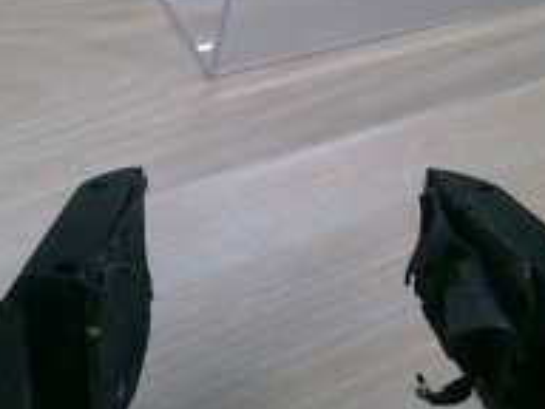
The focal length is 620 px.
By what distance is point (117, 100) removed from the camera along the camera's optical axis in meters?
0.18

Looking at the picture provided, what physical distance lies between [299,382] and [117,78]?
0.10m

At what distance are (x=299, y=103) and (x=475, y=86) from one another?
67mm

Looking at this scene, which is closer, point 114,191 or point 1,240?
point 114,191

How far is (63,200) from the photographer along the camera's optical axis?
0.16 meters

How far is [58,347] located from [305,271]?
9.8cm

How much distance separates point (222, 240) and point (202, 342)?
0.03 meters

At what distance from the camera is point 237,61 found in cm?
19.3

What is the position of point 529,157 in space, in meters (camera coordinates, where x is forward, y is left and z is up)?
(0.205, -0.083, 0.015)

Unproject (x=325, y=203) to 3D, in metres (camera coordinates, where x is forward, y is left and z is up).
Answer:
(0.178, -0.015, 0.001)

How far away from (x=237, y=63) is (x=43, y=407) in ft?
0.46

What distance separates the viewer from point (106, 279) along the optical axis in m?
0.08

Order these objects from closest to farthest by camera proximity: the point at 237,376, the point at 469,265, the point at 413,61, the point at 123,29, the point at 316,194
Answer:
the point at 469,265 → the point at 237,376 → the point at 316,194 → the point at 123,29 → the point at 413,61

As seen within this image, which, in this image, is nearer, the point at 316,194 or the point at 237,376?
the point at 237,376

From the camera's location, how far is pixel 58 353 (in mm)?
72

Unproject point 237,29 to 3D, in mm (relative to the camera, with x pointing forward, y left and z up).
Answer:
(181, 11, 52)

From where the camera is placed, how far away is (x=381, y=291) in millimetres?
166

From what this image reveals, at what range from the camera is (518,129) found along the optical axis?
211 mm

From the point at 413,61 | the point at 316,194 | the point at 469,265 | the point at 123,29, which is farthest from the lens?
the point at 413,61

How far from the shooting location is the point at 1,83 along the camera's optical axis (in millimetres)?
177

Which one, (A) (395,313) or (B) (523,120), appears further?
(B) (523,120)

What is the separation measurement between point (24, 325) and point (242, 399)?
8.0 cm

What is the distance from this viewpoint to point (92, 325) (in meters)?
0.07
